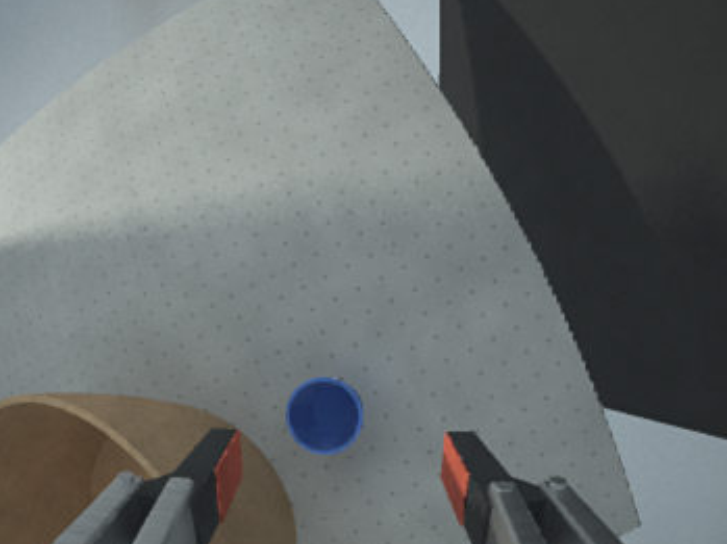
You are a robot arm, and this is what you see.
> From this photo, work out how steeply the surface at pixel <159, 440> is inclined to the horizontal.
88°
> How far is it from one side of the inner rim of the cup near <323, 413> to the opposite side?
5 centimetres
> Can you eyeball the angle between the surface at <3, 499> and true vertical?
4°
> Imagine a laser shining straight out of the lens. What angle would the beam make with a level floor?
77°
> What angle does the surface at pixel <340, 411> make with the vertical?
90°
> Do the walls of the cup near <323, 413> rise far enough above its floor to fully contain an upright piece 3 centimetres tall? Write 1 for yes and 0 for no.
1
